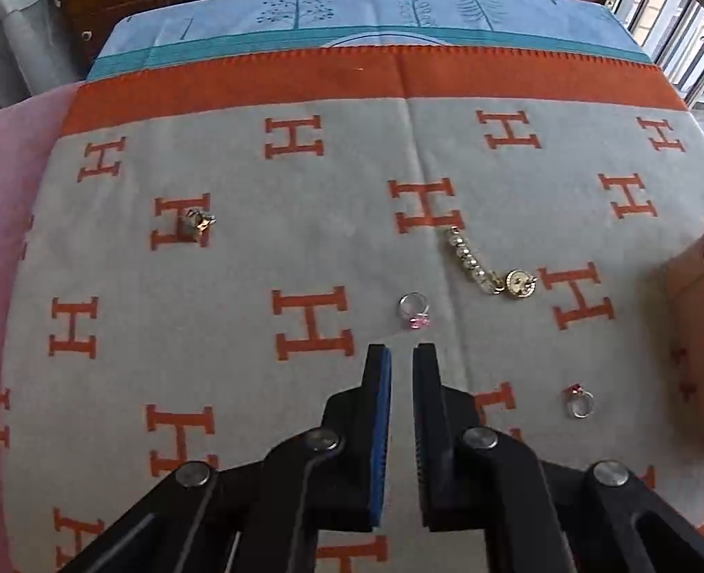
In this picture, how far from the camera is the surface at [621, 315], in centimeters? 24.6 centimeters.
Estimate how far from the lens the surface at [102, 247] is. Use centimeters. 27.5 centimeters.
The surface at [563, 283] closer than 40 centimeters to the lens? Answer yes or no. Yes.
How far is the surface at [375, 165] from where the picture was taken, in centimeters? 29.6 centimeters.
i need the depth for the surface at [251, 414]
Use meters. 0.231 meters.
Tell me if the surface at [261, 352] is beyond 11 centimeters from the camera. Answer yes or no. Yes.
